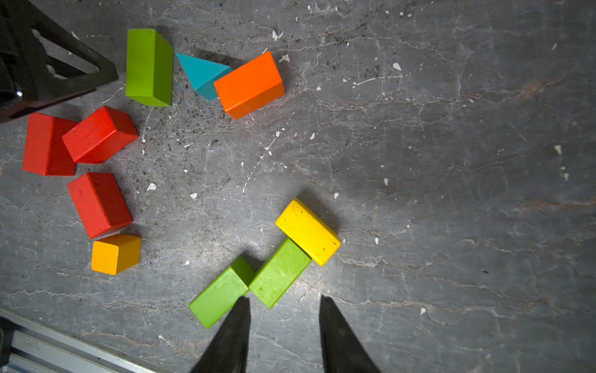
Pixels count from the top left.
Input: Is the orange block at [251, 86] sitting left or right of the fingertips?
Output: left
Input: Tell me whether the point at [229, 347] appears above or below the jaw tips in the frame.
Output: below
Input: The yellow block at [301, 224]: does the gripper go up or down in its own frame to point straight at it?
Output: down
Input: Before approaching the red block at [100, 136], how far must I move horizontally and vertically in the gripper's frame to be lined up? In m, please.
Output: 0.193 to the left, then 0.036 up
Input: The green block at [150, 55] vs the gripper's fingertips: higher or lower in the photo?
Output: higher
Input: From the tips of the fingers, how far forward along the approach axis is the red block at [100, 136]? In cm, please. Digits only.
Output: 14.6
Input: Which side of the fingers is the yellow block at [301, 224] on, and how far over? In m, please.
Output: 0.010 to the right
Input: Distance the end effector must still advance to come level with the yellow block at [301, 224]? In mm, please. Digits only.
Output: 96
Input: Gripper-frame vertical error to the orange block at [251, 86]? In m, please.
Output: 0.079 up
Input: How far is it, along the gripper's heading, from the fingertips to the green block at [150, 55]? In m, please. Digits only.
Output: 0.169
